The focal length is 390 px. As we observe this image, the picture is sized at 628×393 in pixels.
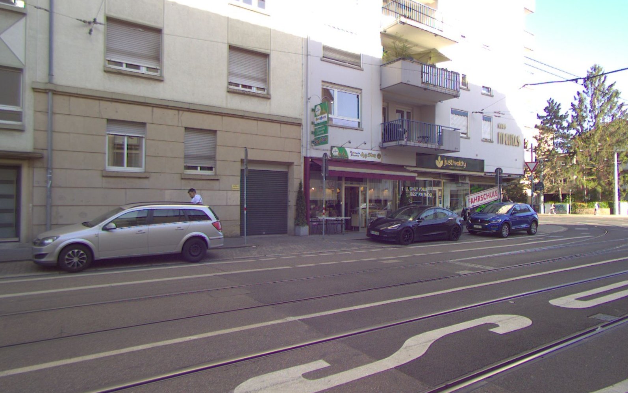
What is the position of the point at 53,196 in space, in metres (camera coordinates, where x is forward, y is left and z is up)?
(11.88, 7.91, 0.01)

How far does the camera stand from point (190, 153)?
1429 cm

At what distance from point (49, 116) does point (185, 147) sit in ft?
13.6

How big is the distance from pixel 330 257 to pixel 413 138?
44.6 feet

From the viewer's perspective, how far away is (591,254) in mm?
10415

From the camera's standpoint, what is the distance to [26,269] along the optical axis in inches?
339

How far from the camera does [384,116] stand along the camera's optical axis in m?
21.0

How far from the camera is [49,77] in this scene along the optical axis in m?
11.8

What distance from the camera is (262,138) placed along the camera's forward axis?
15.7 metres

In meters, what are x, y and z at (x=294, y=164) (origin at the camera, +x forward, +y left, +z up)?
(16.46, 0.83, 1.28)

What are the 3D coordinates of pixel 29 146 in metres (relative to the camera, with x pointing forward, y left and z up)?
(11.57, 8.43, 1.43)

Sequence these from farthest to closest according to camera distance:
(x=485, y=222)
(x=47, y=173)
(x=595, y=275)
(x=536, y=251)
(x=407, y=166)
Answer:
1. (x=407, y=166)
2. (x=485, y=222)
3. (x=47, y=173)
4. (x=536, y=251)
5. (x=595, y=275)

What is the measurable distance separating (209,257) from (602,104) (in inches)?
2503

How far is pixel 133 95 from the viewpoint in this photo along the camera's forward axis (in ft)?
42.6

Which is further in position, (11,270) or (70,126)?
(70,126)

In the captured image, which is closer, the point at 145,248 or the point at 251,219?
the point at 145,248

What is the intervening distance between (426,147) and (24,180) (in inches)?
661

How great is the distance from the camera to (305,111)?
16.7 meters

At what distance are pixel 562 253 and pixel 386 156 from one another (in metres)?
10.0

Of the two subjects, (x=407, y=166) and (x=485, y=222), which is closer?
(x=485, y=222)

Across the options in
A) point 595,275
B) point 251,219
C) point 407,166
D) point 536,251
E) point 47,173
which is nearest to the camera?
point 595,275

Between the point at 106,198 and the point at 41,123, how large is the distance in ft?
9.10

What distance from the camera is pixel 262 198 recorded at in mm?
16077
